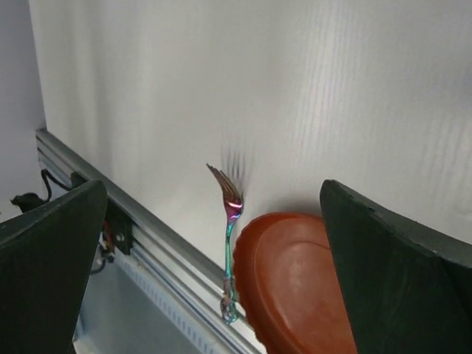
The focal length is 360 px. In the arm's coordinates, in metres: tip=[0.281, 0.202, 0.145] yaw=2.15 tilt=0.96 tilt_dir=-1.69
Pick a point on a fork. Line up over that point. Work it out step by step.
Fork: at (233, 196)
Spot straight below the gripper: (361, 125)
Error right in the image ≈ -0.118 m
Error up in the image ≈ -0.098 m
Image right, in the arm's axes = (cos(yaw), sin(yaw)) = (cos(2.15), sin(2.15)) = (-0.547, 0.837)
Image up, in the arm's axes = (-sin(yaw), cos(yaw)) = (-0.837, -0.547)
Move = error right × image right + error up × image up = -0.118 × (-0.547, 0.837) + (-0.098) × (-0.837, -0.547) = (0.147, -0.045) m
Target = tip + move = (0.281, 0.202) + (0.147, -0.045) = (0.428, 0.157) m
Distance to move = √(0.147² + (-0.045)²) = 0.154 m
Lined up before moving (within 0.02 m)? 0.154 ≥ 0.02, so no
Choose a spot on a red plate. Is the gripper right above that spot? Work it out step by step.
Red plate: at (288, 288)
Spot straight below the gripper: (361, 125)
Error right in the image ≈ -0.049 m
Error up in the image ≈ -0.166 m
Image right, in the arm's axes = (cos(yaw), sin(yaw)) = (cos(2.15), sin(2.15)) = (-0.547, 0.837)
Image up, in the arm's axes = (-sin(yaw), cos(yaw)) = (-0.837, -0.547)
Move = error right × image right + error up × image up = -0.049 × (-0.547, 0.837) + (-0.166) × (-0.837, -0.547) = (0.166, 0.050) m
Target = tip + move = (0.281, 0.202) + (0.166, 0.050) = (0.447, 0.252) m
Distance to move = √(0.166² + 0.050²) = 0.173 m
Lined up (within 0.02 m)? 0.173 ≥ 0.02, so no
